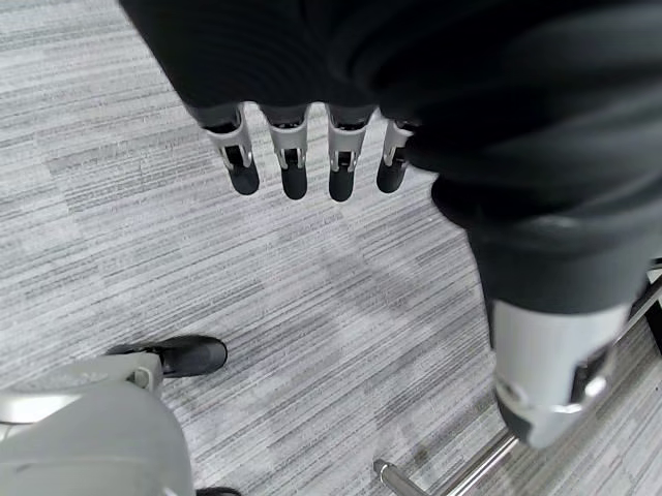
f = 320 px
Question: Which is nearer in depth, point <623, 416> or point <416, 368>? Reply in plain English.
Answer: When point <623, 416> and point <416, 368> are compared by distance to the camera, the closer is point <416, 368>.

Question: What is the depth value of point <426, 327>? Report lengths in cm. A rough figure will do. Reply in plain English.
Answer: The estimated depth of point <426, 327> from the camera is 73 centimeters.

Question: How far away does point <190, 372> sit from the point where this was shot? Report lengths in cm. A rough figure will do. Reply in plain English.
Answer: The depth of point <190, 372> is 53 centimeters.

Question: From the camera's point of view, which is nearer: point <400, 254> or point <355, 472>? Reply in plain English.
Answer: Point <400, 254> and point <355, 472> differ in depth, and the closer of them is point <355, 472>.

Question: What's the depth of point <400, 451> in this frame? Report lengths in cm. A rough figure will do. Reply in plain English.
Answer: In this image, the depth of point <400, 451> is roughly 66 centimeters.

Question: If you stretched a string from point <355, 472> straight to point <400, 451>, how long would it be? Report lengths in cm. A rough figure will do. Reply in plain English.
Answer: The distance separating point <355, 472> and point <400, 451> is roughly 10 centimeters.

